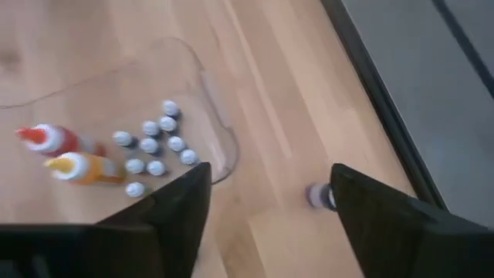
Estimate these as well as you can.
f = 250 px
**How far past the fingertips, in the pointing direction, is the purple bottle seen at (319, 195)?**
Approximately 0.179 m.

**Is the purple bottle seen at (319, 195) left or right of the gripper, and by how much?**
Right 0.082 m.

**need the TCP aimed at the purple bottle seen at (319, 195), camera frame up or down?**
Down.

